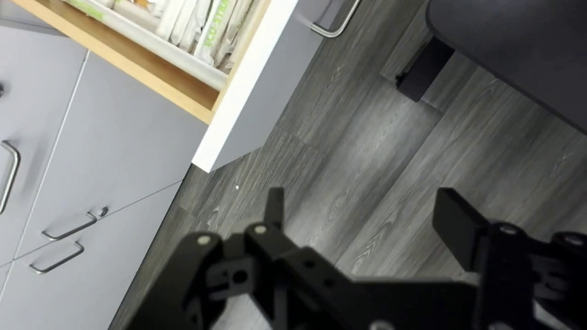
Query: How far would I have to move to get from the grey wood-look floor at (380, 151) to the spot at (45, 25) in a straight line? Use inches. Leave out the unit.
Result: 35
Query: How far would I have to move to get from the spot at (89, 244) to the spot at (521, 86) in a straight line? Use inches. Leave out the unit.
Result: 35
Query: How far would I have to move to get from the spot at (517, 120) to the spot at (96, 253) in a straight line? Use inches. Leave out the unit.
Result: 48
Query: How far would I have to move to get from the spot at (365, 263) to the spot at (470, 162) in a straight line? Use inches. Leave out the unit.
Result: 19
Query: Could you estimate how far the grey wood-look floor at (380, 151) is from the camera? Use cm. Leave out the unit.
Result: 107
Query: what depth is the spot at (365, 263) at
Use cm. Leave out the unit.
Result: 119
